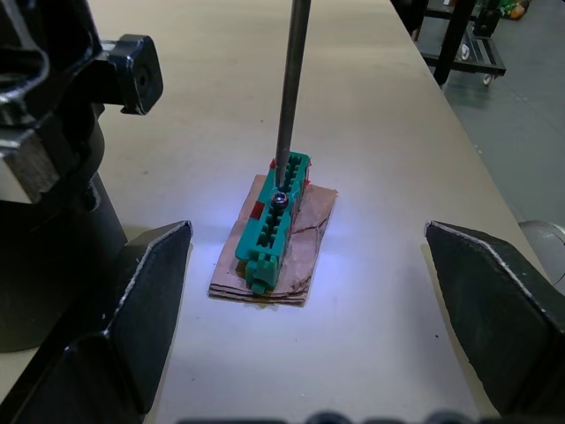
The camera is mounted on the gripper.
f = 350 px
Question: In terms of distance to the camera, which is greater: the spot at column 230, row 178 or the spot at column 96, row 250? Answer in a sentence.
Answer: Of the spot at column 230, row 178 and the spot at column 96, row 250, the one farther from the camera is the spot at column 230, row 178.

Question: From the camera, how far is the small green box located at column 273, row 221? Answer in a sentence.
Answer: The small green box located at column 273, row 221 is at a depth of 101 millimetres.

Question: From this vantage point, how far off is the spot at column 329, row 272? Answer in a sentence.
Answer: The z-distance from the camera to the spot at column 329, row 272 is 102 millimetres.

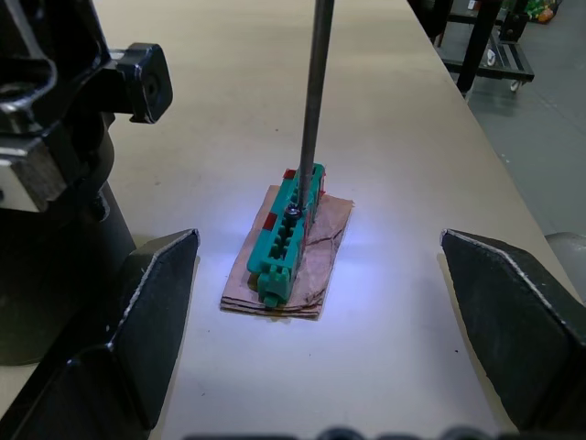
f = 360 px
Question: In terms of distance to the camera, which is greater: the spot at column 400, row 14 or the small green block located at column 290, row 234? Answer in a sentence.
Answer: Of the spot at column 400, row 14 and the small green block located at column 290, row 234, the one farther from the camera is the spot at column 400, row 14.

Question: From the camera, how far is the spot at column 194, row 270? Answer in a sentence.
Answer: The spot at column 194, row 270 is at a depth of 105 millimetres.

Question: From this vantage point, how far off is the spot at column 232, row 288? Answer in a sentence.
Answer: The z-distance from the camera to the spot at column 232, row 288 is 98 millimetres.

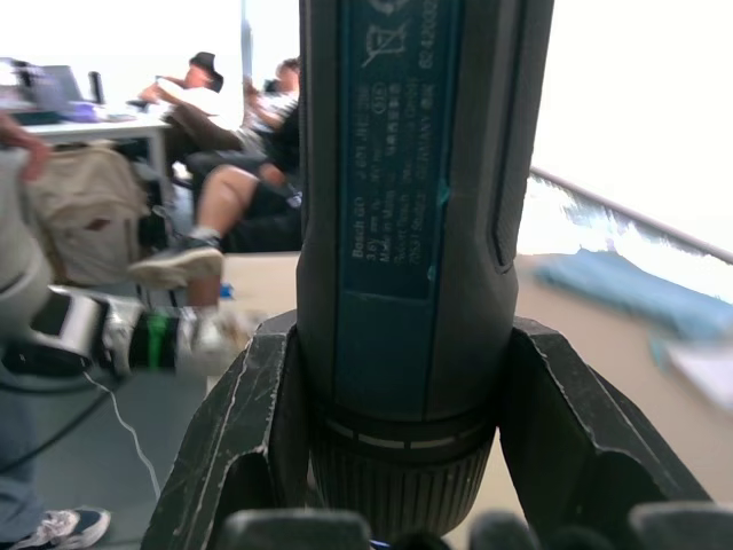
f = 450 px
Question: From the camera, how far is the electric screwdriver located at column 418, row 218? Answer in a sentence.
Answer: The electric screwdriver located at column 418, row 218 is at a depth of 60 millimetres.

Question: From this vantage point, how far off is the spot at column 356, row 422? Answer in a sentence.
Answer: The z-distance from the camera to the spot at column 356, row 422 is 76 millimetres.

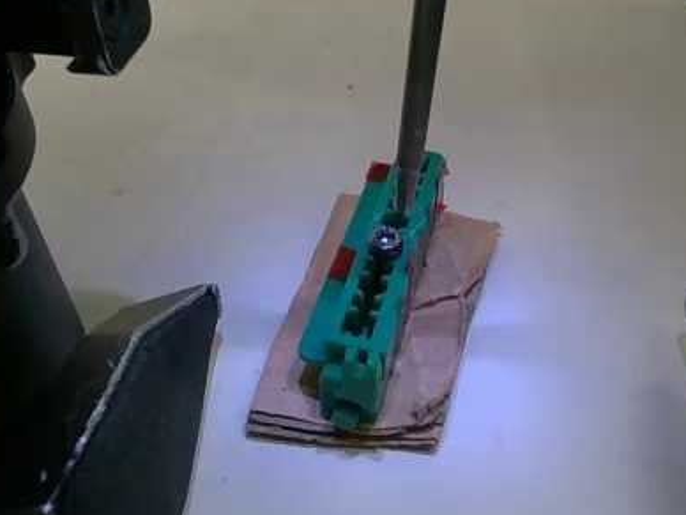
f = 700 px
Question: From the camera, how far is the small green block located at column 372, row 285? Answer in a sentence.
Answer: The small green block located at column 372, row 285 is at a depth of 101 millimetres.

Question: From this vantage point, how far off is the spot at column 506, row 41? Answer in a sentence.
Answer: The z-distance from the camera to the spot at column 506, row 41 is 172 millimetres.

